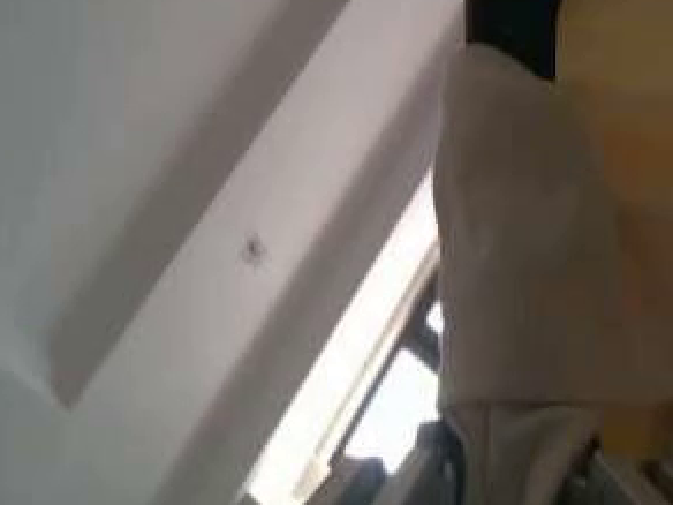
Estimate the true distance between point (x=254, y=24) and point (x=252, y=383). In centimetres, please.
around 131.6 centimetres

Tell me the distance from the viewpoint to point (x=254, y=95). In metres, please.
around 2.770 metres

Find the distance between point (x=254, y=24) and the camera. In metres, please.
around 2.629 metres

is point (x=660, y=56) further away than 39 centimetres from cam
no

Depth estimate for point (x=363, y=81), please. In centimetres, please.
around 322.7 centimetres

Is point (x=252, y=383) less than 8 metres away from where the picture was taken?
yes

